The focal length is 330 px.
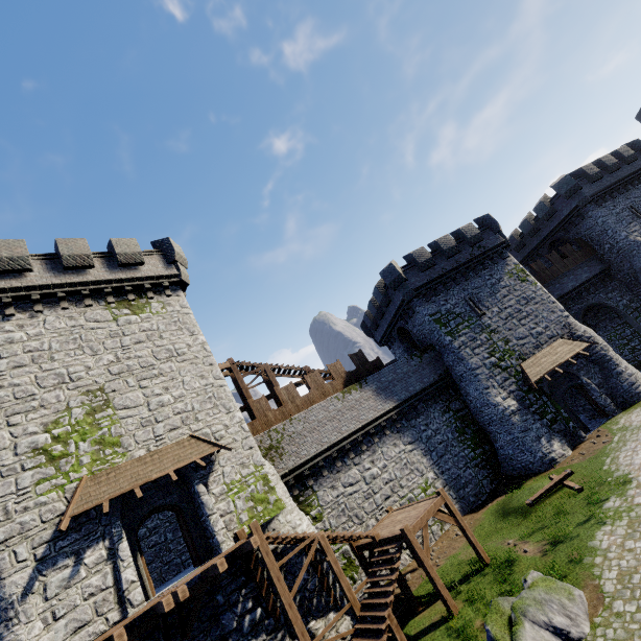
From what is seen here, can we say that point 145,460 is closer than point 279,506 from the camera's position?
Yes

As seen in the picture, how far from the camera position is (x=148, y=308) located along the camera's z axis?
18435 millimetres

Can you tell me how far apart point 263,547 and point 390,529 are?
598 centimetres

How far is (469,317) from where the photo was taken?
25405mm

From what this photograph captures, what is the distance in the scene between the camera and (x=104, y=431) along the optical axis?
13909 millimetres

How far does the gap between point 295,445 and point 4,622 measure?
1270 cm

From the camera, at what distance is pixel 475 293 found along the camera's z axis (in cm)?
2635

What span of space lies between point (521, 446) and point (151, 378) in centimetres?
2232

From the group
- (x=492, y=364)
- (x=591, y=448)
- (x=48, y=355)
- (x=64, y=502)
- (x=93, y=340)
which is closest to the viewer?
(x=64, y=502)

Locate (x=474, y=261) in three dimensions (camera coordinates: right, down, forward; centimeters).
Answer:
(1238, -472, 2714)

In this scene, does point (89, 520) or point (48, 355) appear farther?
point (48, 355)

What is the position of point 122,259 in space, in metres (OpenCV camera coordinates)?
(-11.07, -3.40, 18.55)

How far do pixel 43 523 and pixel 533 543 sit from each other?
62.3 feet

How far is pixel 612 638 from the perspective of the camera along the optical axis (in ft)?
28.0

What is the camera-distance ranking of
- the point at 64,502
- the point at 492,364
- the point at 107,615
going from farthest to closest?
the point at 492,364 > the point at 64,502 > the point at 107,615

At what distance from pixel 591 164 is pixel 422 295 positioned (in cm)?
2234

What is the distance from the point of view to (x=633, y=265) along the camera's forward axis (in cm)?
2981

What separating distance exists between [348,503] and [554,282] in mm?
26598

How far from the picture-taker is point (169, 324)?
18460mm

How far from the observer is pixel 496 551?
49.3 ft

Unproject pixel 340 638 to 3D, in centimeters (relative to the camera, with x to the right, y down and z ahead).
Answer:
(79, 1246, 1296)

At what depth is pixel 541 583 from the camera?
10.4 metres
